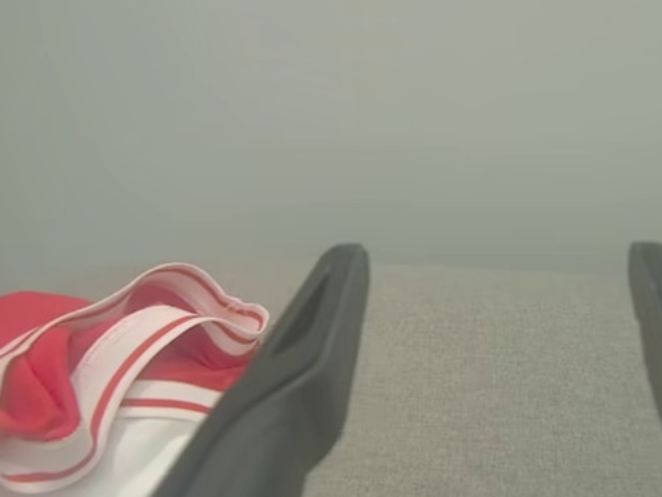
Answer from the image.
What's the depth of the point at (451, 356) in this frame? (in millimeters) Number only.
362
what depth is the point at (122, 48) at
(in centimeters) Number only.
75.5
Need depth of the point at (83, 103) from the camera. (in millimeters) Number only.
797
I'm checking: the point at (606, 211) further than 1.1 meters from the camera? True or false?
False
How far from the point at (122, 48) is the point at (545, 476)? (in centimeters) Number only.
64.7
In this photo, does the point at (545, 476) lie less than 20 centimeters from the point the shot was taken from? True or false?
False
